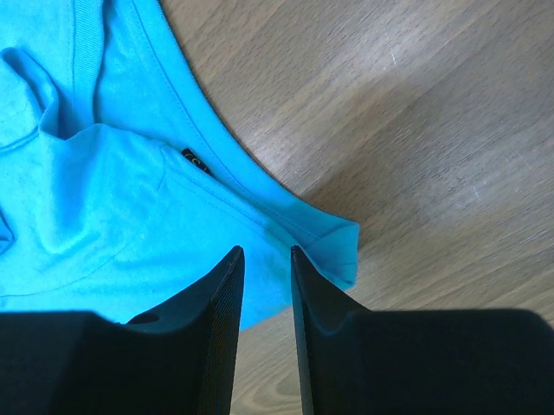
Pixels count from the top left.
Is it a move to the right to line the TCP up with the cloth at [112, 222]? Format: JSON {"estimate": false}
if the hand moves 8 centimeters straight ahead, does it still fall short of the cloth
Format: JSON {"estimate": false}
